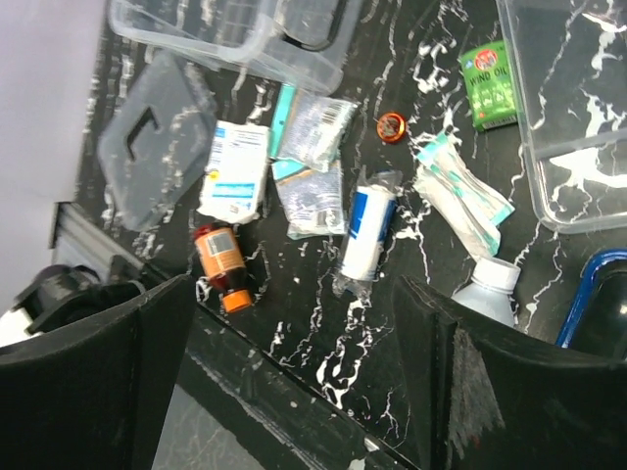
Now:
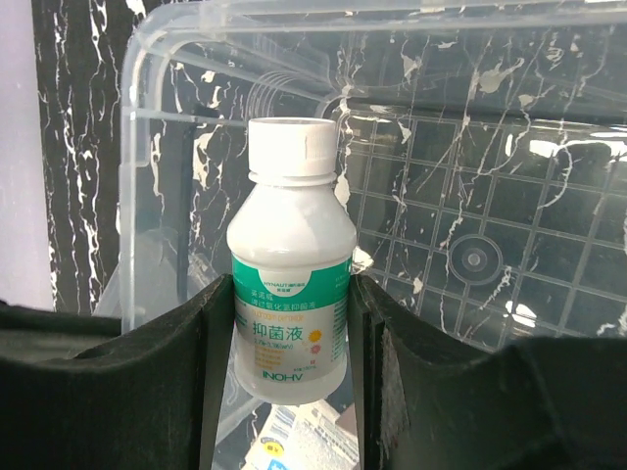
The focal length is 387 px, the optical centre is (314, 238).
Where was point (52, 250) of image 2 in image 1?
[95, 81]
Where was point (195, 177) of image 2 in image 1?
[204, 18]
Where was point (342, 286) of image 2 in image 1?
moved
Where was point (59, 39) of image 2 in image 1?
out of view
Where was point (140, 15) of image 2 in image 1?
out of view
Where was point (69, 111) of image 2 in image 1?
out of view
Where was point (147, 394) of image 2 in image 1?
on the gripper
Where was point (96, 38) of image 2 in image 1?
out of view
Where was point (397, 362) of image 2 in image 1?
on the gripper
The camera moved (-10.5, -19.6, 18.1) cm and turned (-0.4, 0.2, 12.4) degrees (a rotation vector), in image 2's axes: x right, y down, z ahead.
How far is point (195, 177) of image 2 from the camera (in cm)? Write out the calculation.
Same point in image 1: (204, 18)
Lens distortion: small
With the camera's turn undone = (204, 18) rotated by (0.4, -0.2, -12.4) degrees = (157, 43)
Disparity in y = 43 - 177 = -134 px
Pixels from centre = 43 - 238 = -195 px
Depth = (focal length * move down - pixels from centre * move ahead) / disparity = (387 * (-19.6) - (-195) * 18.1) / (-134) = (-7585.2 - (-3529.5)) / (-134) = -4055.7 / (-134) = 30.3 cm
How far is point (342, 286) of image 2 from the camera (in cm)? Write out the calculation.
Same point in image 1: it moved, so can't triangulate
Depth by eye ~ 13.2 cm
